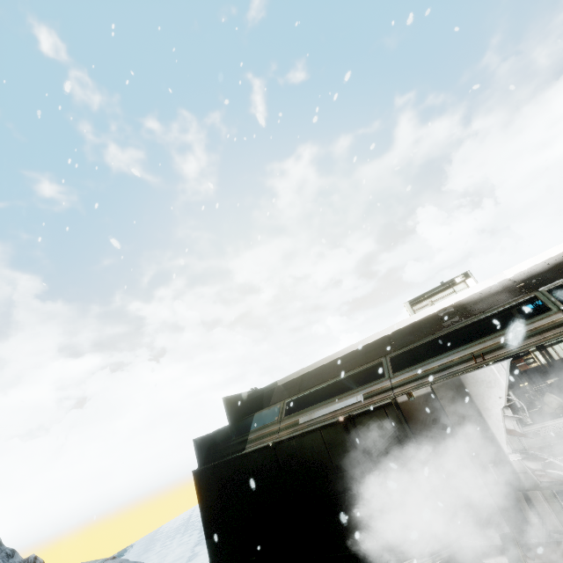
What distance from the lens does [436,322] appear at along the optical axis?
8.13 m

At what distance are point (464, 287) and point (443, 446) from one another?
6.88 m

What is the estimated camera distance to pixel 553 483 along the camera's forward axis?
4371 millimetres

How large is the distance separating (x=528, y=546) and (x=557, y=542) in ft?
1.31

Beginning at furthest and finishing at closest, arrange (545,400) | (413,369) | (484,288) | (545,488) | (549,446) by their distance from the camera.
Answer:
(545,400) > (549,446) > (484,288) > (413,369) > (545,488)

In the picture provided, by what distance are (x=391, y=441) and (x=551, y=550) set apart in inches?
101

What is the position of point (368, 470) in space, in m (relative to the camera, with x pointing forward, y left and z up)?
(6.28, -1.93, -4.21)

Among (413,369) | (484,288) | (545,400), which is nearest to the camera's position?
(413,369)

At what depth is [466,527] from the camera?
211 inches

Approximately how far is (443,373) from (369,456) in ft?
8.19

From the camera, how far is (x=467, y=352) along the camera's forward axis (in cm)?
604

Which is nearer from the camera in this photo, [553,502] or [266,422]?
[553,502]

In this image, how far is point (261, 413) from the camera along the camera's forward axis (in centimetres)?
938

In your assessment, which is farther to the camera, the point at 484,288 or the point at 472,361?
the point at 484,288

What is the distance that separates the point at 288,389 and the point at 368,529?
495 centimetres

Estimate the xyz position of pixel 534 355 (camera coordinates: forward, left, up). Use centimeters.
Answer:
(1120, -1007, -296)

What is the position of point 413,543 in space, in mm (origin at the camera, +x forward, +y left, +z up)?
(5602, -2634, -5208)

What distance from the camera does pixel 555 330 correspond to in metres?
5.19

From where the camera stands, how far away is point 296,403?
14.9 m

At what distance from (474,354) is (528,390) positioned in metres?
6.59

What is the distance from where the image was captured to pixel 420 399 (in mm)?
6105

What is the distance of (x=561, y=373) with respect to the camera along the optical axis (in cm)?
1073

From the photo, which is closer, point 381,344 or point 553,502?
point 553,502
